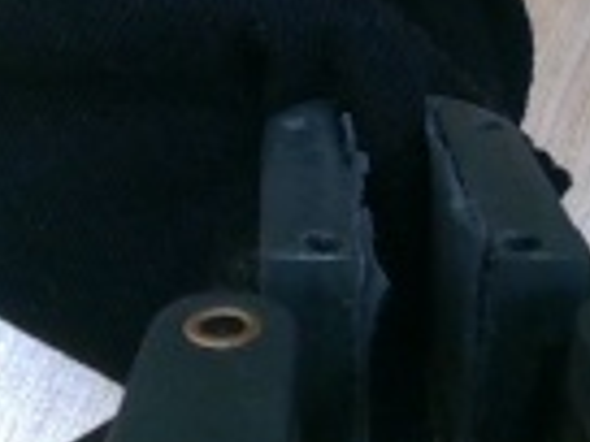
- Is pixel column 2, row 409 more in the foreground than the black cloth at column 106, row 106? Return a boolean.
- False
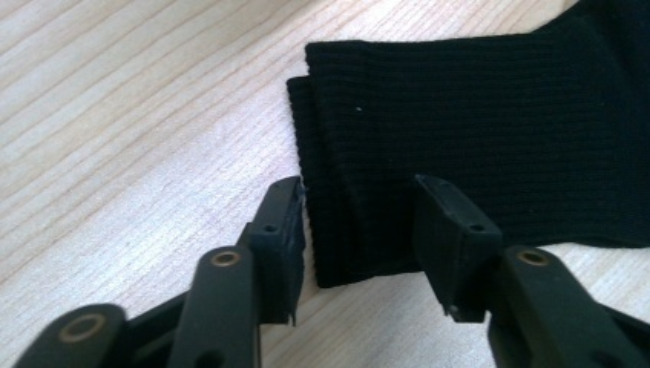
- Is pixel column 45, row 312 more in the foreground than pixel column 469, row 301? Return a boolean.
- False
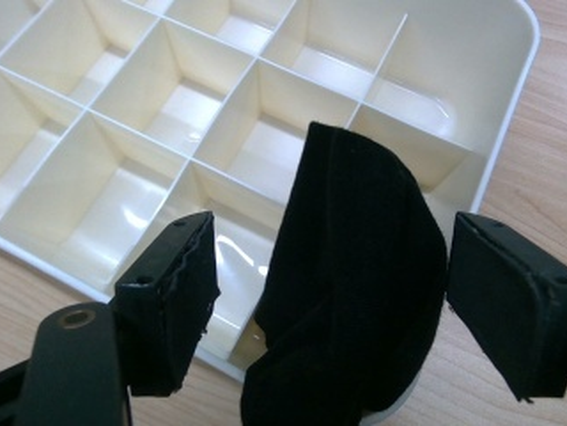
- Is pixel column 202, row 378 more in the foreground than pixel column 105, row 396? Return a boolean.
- False
